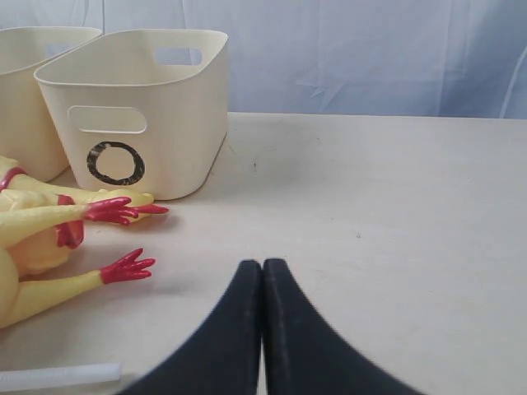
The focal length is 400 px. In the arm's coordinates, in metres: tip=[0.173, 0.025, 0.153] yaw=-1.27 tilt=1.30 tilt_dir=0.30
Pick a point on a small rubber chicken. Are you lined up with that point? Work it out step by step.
Small rubber chicken: at (41, 221)
Spot straight below the gripper: below the image
Offset right in the image ≈ -0.172 m
Offset up in the image ≈ 0.164 m
Image right, in the arm's axes = (cos(yaw), sin(yaw)) = (cos(-1.27), sin(-1.27)) = (0.296, -0.955)
Image up, in the arm's axes = (-sin(yaw), cos(yaw)) = (0.955, 0.296)
Move = offset right × image right + offset up × image up = -0.172 × (0.296, -0.955) + 0.164 × (0.955, 0.296) = (0.106, 0.213) m
Target = tip + move = (0.173, 0.025) + (0.106, 0.213) = (0.279, 0.238) m
Distance to move = √(0.106² + 0.213²) = 0.238 m
Lined up (within 0.02 m)? 0.238 ≥ 0.02, so no
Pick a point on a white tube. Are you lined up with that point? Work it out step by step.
White tube: at (58, 378)
Spot straight below the gripper: below the image
Offset right in the image ≈ -0.139 m
Offset up in the image ≈ 0.070 m
Image right, in the arm's axes = (cos(yaw), sin(yaw)) = (cos(-1.27), sin(-1.27)) = (0.296, -0.955)
Image up, in the arm's axes = (-sin(yaw), cos(yaw)) = (0.955, 0.296)
Move = offset right × image right + offset up × image up = -0.139 × (0.296, -0.955) + 0.070 × (0.955, 0.296) = (0.026, 0.153) m
Target = tip + move = (0.173, 0.025) + (0.026, 0.153) = (0.199, 0.178) m
Distance to move = √(0.026² + 0.153²) = 0.155 m
Lined up (within 0.02 m)? 0.155 ≥ 0.02, so no
